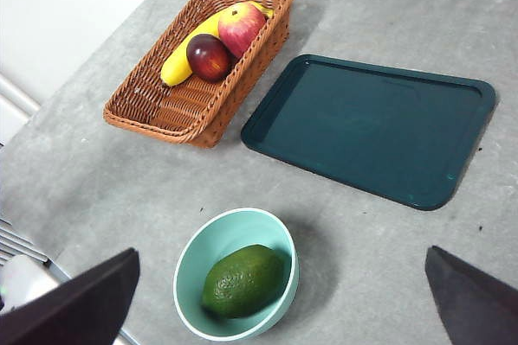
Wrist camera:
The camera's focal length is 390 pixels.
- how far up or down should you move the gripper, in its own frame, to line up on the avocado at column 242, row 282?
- 14.7 cm down
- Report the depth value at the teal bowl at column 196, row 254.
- 38.2 cm
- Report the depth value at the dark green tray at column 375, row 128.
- 44.1 cm
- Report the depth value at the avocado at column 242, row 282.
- 34.2 cm
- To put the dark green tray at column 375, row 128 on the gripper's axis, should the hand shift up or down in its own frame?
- down
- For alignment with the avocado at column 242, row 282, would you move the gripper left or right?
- left
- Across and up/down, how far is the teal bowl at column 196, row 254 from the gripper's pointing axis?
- 8.5 cm to the left, 14.7 cm down
